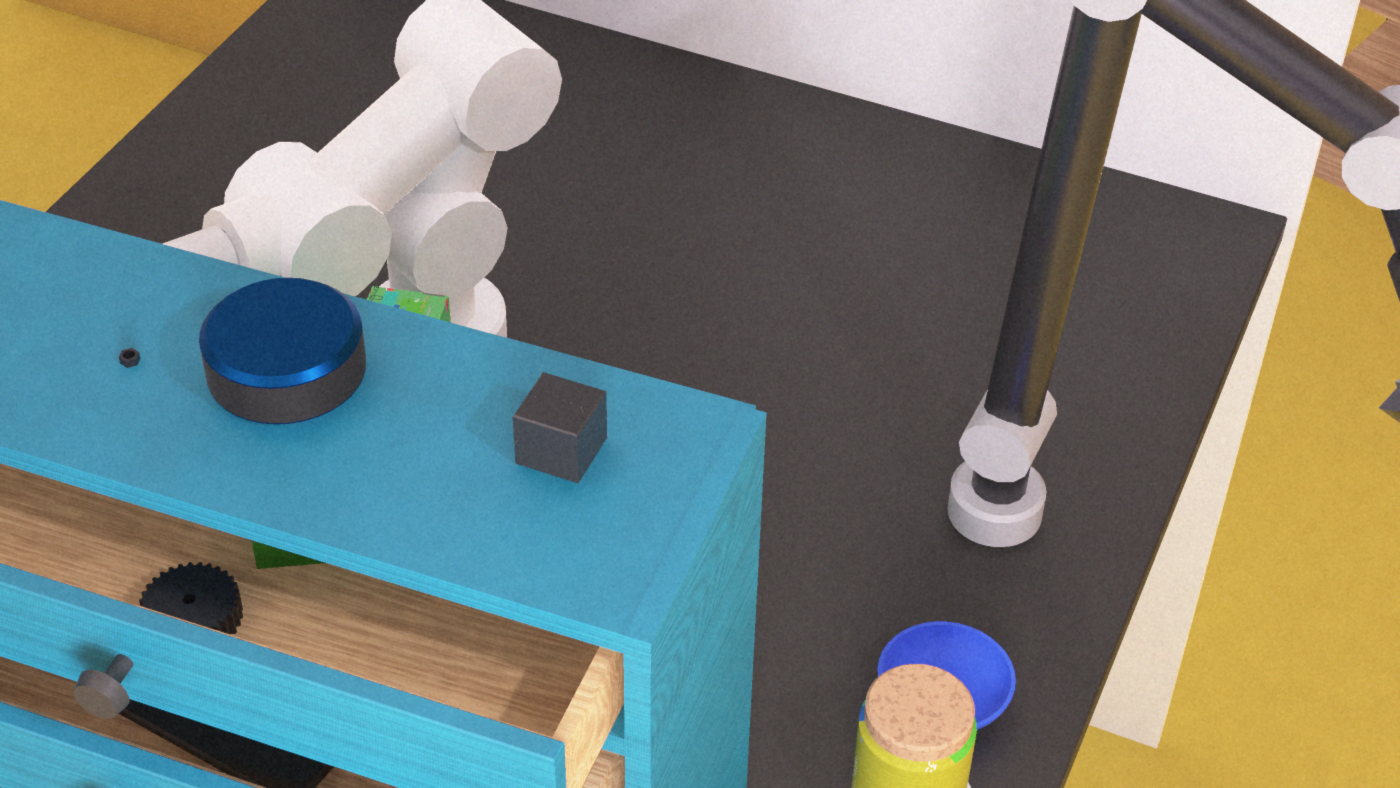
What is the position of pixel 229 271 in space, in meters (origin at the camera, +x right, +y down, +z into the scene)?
(-0.266, -0.069, 1.235)

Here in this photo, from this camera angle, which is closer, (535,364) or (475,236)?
(535,364)

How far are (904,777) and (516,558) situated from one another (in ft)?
1.374

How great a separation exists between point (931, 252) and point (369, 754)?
0.967m

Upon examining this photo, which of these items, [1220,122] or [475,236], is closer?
[475,236]

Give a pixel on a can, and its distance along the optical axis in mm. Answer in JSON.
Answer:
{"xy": [283, 350], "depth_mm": 1139}

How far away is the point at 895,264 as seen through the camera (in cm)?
190.4

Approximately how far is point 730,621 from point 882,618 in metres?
0.424

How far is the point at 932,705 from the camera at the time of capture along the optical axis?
4.616 ft

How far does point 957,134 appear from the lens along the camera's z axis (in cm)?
203.8

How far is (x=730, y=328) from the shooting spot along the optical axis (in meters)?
1.842

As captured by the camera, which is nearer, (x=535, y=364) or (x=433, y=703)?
(x=433, y=703)

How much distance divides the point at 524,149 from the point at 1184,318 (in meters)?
0.614

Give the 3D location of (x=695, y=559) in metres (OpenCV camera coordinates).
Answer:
(-0.002, 0.083, 1.091)

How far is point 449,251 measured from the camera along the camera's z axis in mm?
1700

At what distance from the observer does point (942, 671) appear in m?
1.427

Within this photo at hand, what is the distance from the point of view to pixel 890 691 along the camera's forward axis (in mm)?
1415

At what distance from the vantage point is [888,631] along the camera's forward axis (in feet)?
5.278

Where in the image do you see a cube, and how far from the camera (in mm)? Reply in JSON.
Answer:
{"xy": [560, 427], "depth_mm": 1100}
